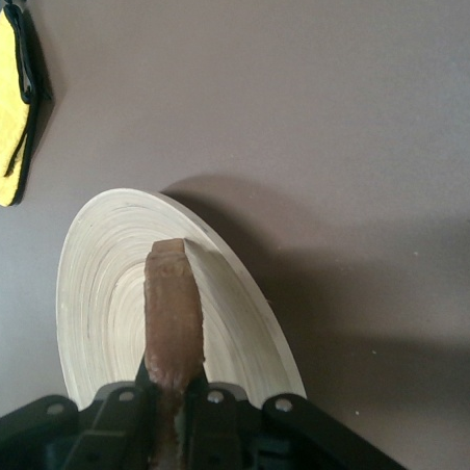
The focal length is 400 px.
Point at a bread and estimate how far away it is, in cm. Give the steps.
Location: (173, 315)
Opposite edges: (145, 354), (203, 354)
Span in the image = 203 − 145 = 58 px
Real span ≈ 2.1 cm
Distance = focal length × real span ÷ span in the image = 400 × 2.1 ÷ 58 = 14.5 cm
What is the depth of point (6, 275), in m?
0.668
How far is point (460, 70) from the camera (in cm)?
16.9
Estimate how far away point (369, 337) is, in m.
0.212
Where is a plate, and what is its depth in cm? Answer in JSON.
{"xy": [120, 284], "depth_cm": 35.8}
